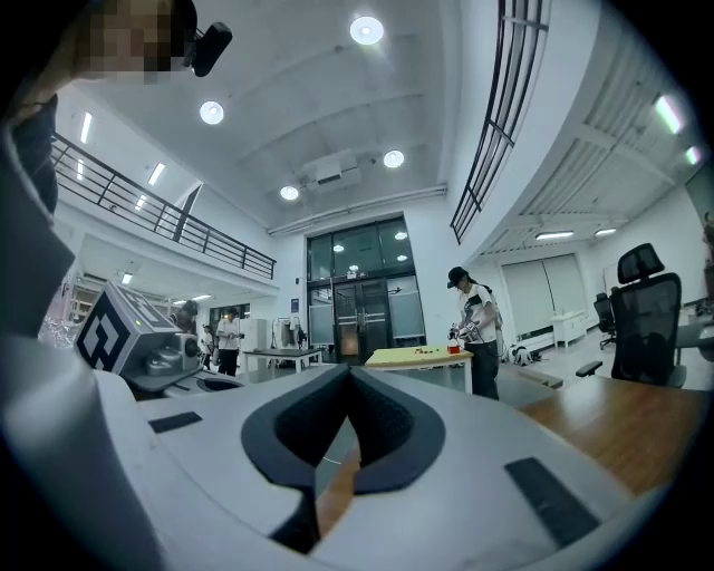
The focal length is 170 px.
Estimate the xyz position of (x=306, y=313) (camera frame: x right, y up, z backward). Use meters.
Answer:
(-1.477, -0.946, -5.081)

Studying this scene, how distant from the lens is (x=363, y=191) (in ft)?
15.830

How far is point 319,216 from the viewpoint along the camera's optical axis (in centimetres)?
511.3

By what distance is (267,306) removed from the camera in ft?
17.773

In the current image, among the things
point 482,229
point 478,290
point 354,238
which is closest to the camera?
point 478,290

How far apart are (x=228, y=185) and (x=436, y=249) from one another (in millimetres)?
6052

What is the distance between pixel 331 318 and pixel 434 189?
16.026ft

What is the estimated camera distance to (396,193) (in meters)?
4.710

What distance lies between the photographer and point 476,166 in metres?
2.302

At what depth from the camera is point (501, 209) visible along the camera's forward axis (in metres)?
1.880

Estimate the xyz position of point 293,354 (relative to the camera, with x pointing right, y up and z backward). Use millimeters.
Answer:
(-967, -1141, -2529)

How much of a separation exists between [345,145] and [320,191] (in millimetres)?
1433

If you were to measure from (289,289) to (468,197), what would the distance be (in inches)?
213.96

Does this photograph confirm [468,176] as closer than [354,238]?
Yes

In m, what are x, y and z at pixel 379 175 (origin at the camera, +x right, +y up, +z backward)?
(0.754, 3.144, -4.416)

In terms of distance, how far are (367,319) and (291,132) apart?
5.190 metres

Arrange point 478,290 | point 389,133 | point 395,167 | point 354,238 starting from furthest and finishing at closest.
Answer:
point 354,238 > point 395,167 > point 389,133 > point 478,290

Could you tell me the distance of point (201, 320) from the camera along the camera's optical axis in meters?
5.170

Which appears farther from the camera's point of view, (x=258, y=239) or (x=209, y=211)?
(x=258, y=239)

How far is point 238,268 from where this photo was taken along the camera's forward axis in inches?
157.77

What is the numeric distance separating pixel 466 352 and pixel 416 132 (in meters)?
4.509

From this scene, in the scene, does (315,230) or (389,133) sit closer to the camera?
(389,133)

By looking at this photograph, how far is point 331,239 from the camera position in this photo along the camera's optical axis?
5520 mm
